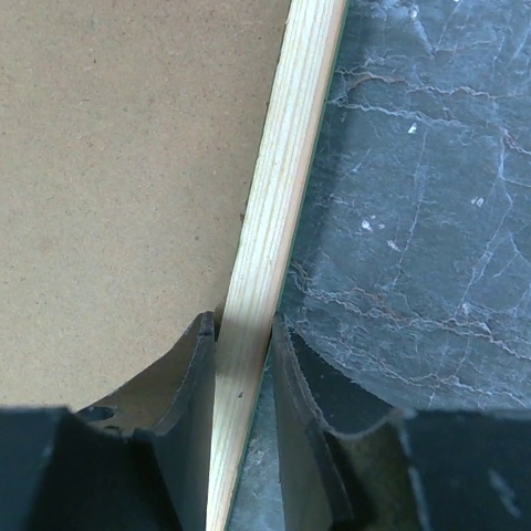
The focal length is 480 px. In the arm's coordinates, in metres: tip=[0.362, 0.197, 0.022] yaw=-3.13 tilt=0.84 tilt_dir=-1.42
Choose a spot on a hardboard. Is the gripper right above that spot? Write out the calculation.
Hardboard: at (21, 137)
Where the gripper would land: (244, 322)
Offset right in the image: about -0.076 m
Offset up in the image: about 0.060 m
Image right, in the arm's axes = (cos(yaw), sin(yaw)) = (cos(-3.13), sin(-3.13)) = (-1.000, -0.012)
Image up, in the arm's axes = (-sin(yaw), cos(yaw)) = (0.012, -1.000)
Move = offset right * image right + offset up * image up = -0.076 * (-1.000, -0.012) + 0.060 * (0.012, -1.000) = (0.077, -0.059) m
New position = tip + move = (0.362, 0.197) + (0.077, -0.059) = (0.439, 0.138) m
Length of the move = sqrt(0.077^2 + (-0.059)^2) = 0.097 m
Lined up (within 0.02 m)? 0.097 >= 0.02, so no
